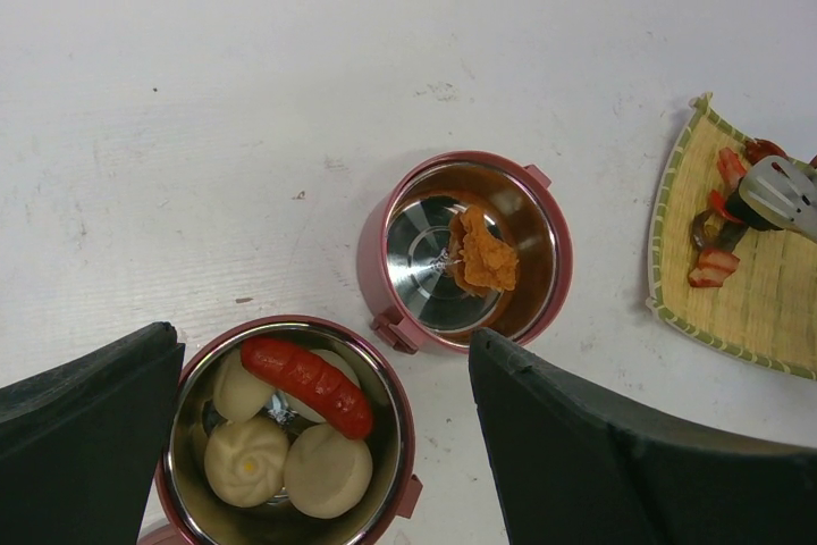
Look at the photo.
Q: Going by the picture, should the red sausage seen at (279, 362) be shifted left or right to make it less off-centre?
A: right
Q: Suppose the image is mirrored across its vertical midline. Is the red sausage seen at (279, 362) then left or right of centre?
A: right
